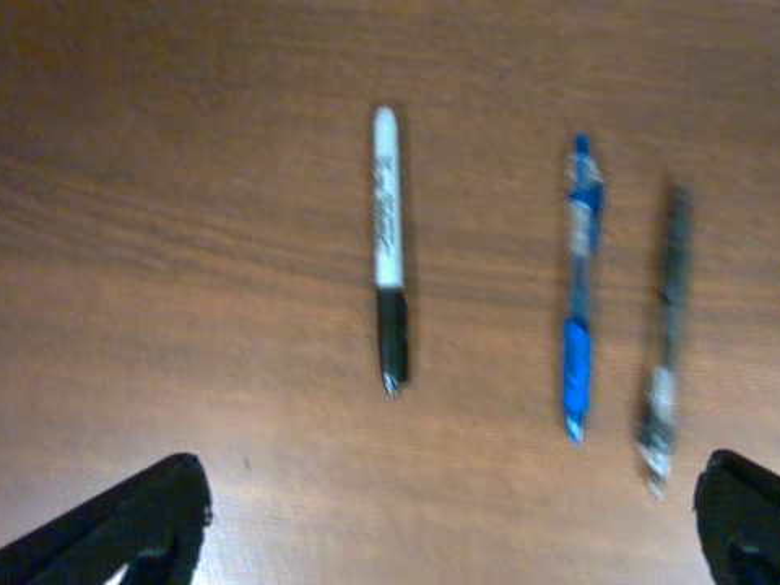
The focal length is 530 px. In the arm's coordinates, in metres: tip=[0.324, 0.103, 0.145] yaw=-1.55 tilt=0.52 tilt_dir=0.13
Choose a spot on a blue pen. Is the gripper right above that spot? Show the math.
Blue pen: pixel (587, 187)
Spot straight below the gripper: (479, 385)
Gap right in the picture ≈ 0.050 m
Gap up in the picture ≈ 0.095 m
Picture right, in the arm's axes = (cos(yaw), sin(yaw)) = (cos(-1.55), sin(-1.55)) = (0.021, -1.000)
Picture up, in the arm's axes = (-sin(yaw), cos(yaw)) = (1.000, 0.021)
Move = gap right × picture right + gap up × picture up = 0.050 × (0.021, -1.000) + 0.095 × (1.000, 0.021) = (0.096, -0.048) m
New position = tip + move = (0.324, 0.103) + (0.096, -0.048) = (0.420, 0.055) m
Length of the move = √(0.096² + (-0.048)²) = 0.107 m
Lined up (within 0.02 m)? 0.107 ≥ 0.02, so no
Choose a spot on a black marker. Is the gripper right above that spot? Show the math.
Black marker: pixel (389, 275)
Spot straight below the gripper: (479, 385)
Gap right in the picture ≈ -0.043 m
Gap up in the picture ≈ 0.051 m
Picture right, in the arm's axes = (cos(yaw), sin(yaw)) = (cos(-1.55), sin(-1.55)) = (0.021, -1.000)
Picture up, in the arm's axes = (-sin(yaw), cos(yaw)) = (1.000, 0.021)
Move = gap right × picture right + gap up × picture up = -0.043 × (0.021, -1.000) + 0.051 × (1.000, 0.021) = (0.050, 0.044) m
New position = tip + move = (0.324, 0.103) + (0.050, 0.044) = (0.374, 0.147) m
Length of the move = √(0.050² + 0.044²) = 0.067 m
Lined up (within 0.02 m)? 0.067 ≥ 0.02, so no
